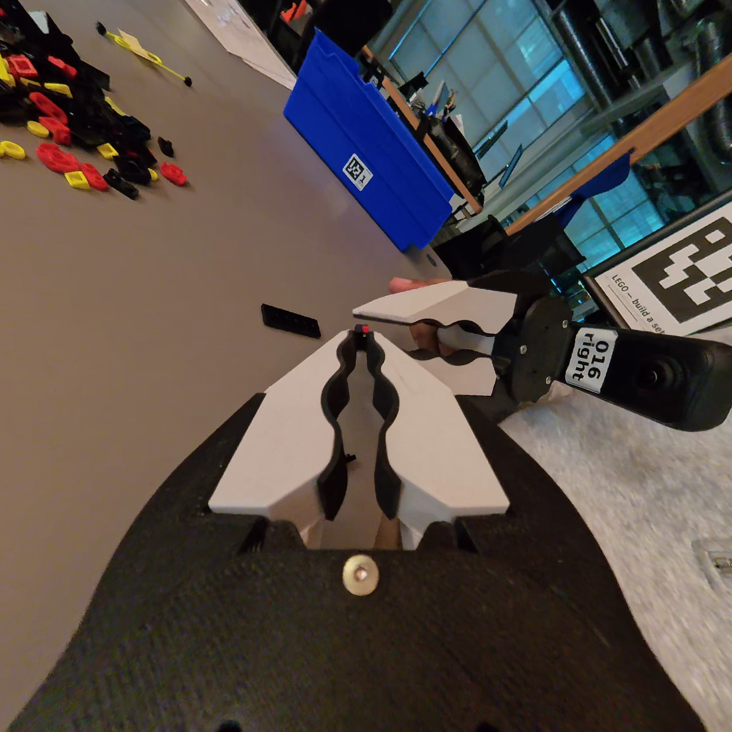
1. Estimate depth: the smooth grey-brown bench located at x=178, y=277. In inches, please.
7.2 inches
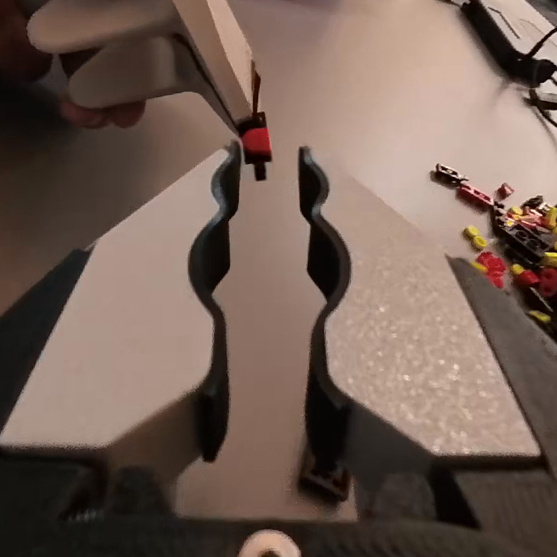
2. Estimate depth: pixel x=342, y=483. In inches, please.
7.3 inches
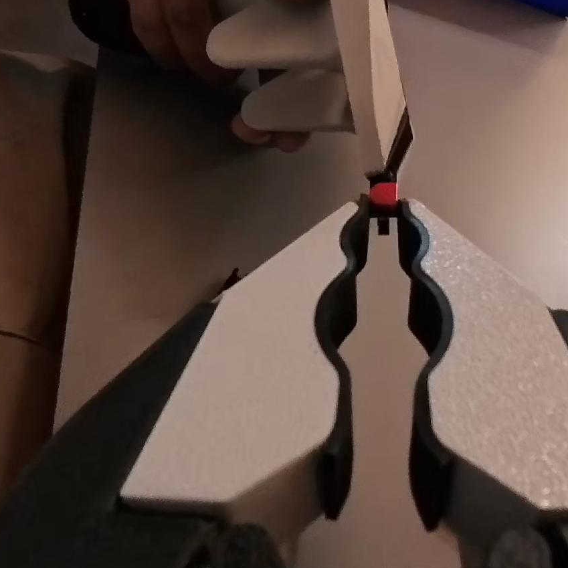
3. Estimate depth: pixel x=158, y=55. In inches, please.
8.8 inches
